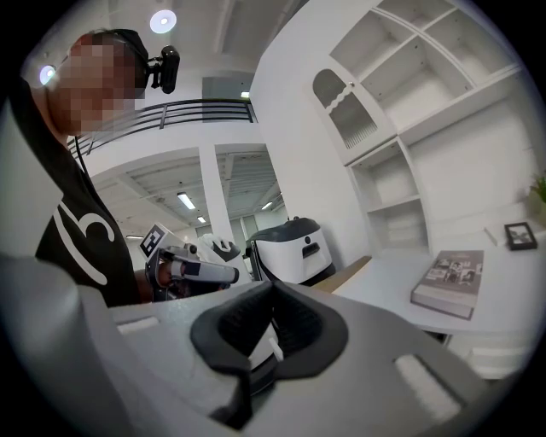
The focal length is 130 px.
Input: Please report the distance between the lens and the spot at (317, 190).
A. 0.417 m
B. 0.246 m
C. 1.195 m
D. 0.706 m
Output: C.
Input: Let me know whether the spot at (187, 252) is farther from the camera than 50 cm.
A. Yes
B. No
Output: B.
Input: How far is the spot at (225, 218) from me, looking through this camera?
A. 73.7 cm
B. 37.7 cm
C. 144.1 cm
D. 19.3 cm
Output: C.
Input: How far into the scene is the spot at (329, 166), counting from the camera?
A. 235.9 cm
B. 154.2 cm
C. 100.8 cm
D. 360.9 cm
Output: C.
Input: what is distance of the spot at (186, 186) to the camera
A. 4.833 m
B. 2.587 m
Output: B.
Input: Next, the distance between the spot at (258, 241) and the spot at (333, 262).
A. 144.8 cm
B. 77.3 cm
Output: B.
